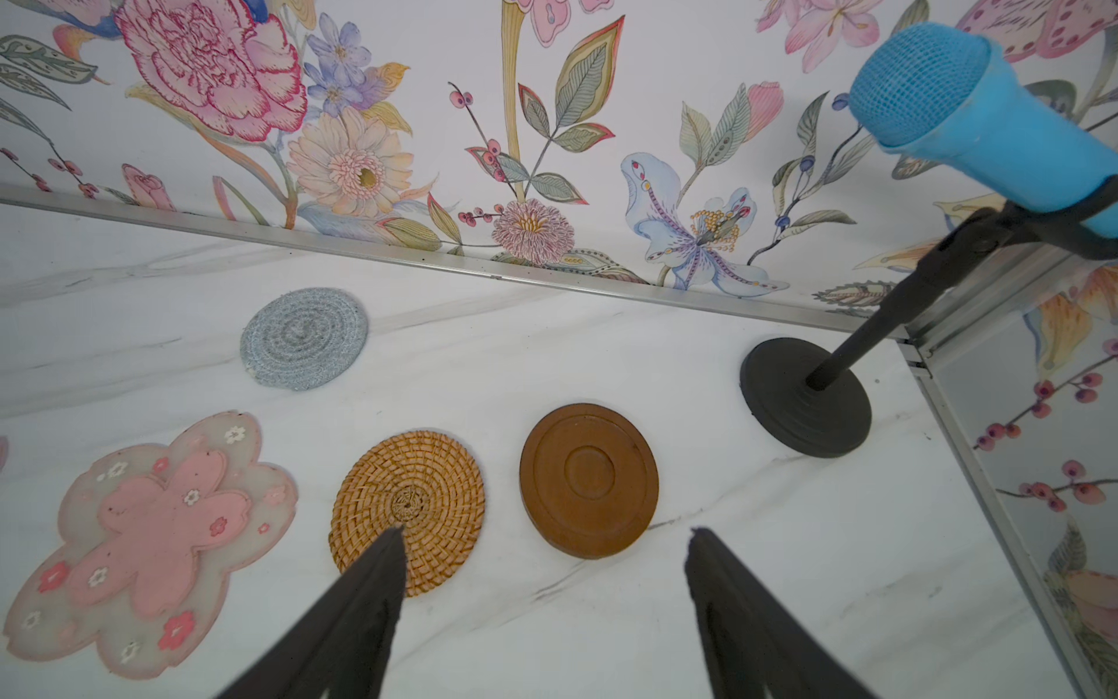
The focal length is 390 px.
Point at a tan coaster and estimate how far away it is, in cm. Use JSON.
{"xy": [413, 484], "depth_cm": 29.3}
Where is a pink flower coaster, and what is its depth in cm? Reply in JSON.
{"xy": [169, 515], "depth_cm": 26.9}
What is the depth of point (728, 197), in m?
0.375
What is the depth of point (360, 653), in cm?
7.7
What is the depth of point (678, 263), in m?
0.442
